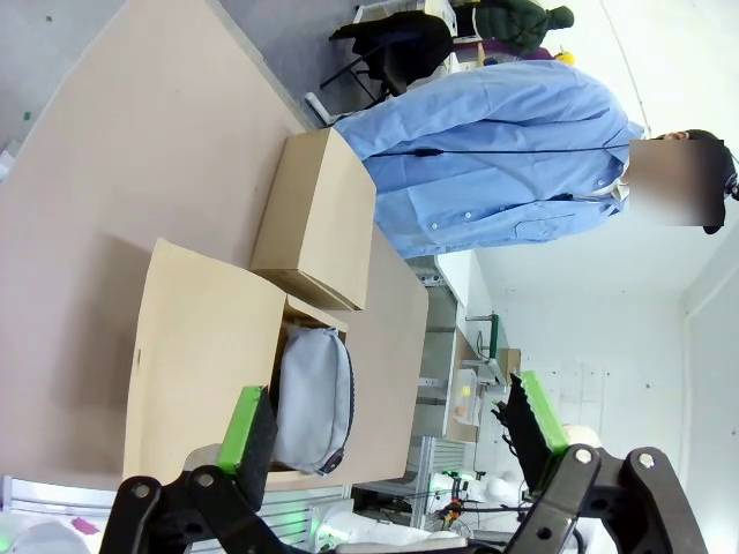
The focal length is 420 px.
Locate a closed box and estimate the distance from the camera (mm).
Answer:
[318, 221], 586 mm

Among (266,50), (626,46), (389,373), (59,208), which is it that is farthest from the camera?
(626,46)

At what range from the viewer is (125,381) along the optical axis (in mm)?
394

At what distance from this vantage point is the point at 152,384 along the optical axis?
0.34 meters

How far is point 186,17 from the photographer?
1.449 ft

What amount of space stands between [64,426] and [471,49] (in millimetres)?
2749

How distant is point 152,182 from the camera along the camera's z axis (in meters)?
0.43

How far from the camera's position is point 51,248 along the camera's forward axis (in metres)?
0.32

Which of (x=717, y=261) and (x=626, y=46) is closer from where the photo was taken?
(x=626, y=46)

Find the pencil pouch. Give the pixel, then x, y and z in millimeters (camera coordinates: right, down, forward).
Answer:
(313,398), at (-80, 165, 580)

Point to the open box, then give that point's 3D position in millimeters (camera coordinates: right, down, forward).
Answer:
(198, 359), at (-172, 76, 393)

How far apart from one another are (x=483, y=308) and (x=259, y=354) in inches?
85.81

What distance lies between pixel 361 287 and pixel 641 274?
3.23m

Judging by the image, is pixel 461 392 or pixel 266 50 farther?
pixel 461 392

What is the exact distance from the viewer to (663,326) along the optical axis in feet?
9.78

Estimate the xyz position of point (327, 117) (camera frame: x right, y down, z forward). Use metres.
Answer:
(-0.216, -0.853, 2.027)

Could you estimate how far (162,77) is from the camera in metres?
0.42

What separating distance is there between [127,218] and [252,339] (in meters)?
0.20

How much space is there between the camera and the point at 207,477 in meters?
0.09

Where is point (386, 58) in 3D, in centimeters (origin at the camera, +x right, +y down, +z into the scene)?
(8.9, -120.5, 202.1)
